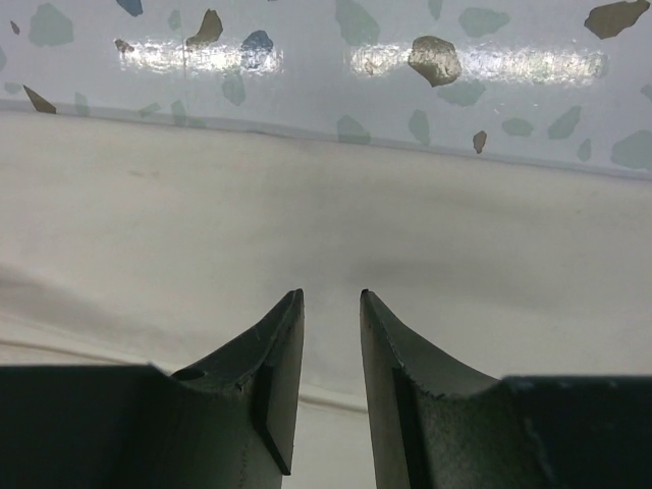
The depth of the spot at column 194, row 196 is 18.6cm.
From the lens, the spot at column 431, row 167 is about 16.6cm away.
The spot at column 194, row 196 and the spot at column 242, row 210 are 2.4cm apart.
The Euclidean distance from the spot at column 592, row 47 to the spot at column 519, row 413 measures 16.2cm.
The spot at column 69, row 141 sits 18.6cm from the camera.
